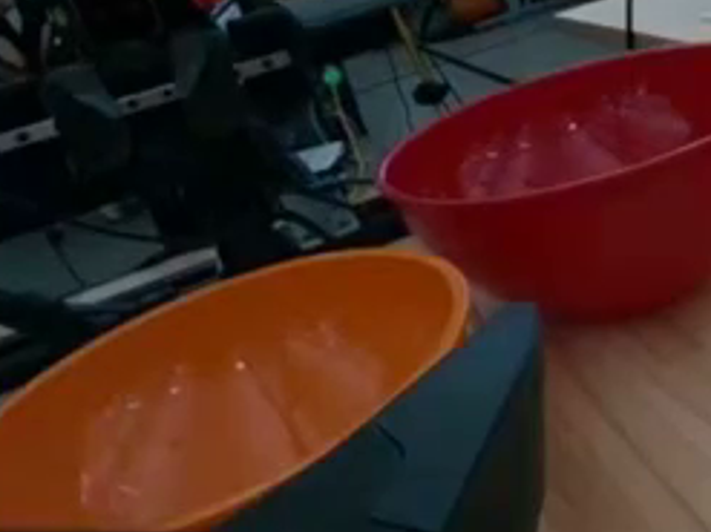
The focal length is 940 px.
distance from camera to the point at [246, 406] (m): 0.48
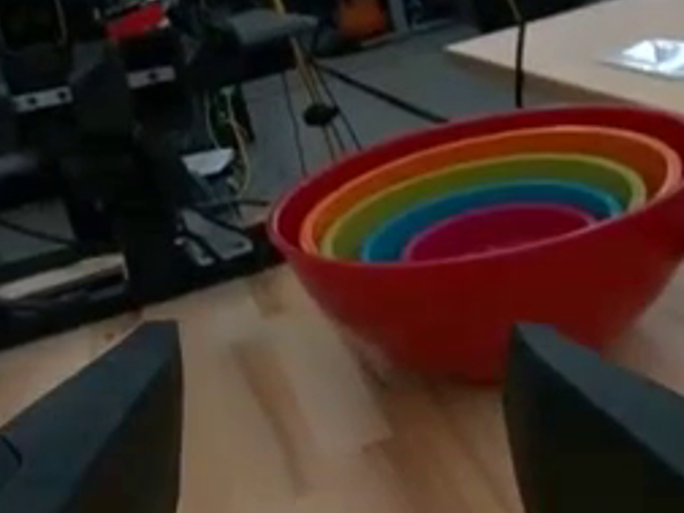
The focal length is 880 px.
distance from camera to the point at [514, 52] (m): 1.19
